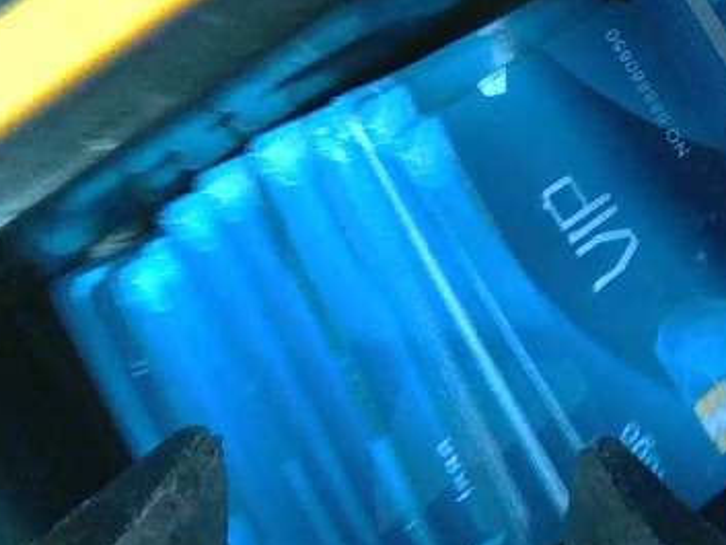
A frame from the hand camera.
nearer item, the spot at (710, 169) vs the spot at (202, 502):
The spot at (202, 502)
camera range to the spot at (321, 235):
6.2 in
the spot at (346, 321) z distance from camera:
6.3 in
est. distance the spot at (500, 482) to the spot at (144, 19):
4.4 in
the spot at (500, 482) distance to camera:
6.4 in
estimated depth of the spot at (144, 19):
3.7 in
the spot at (334, 155) to the spot at (321, 235) straight line:
0.6 in
sensor-to-spot at (334, 155) distance:
6.0 in
